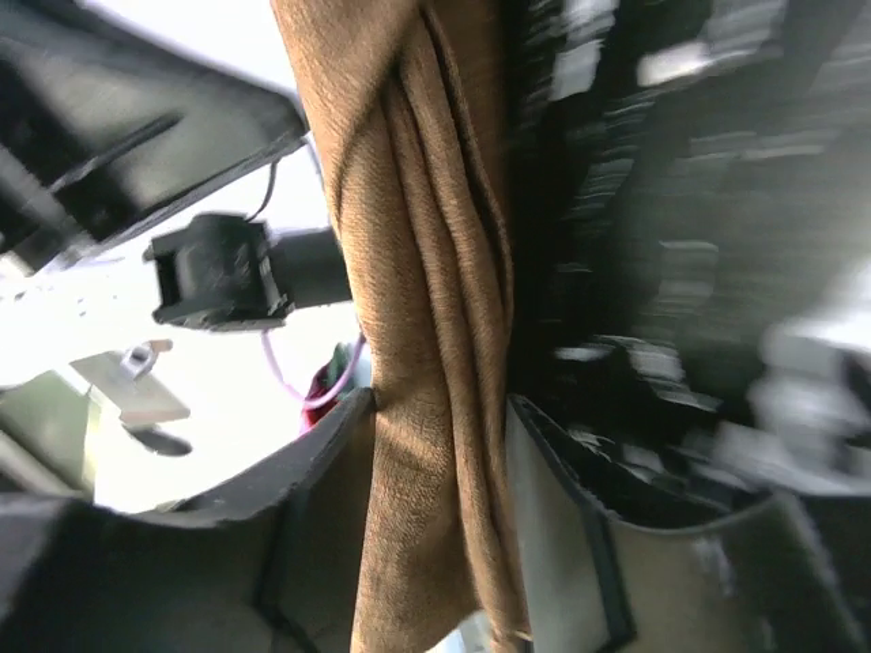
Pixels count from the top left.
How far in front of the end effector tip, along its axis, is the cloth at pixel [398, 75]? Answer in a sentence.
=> Along where the gripper points, the separation between its tips and the cloth at pixel [398, 75] is 1.4 in.
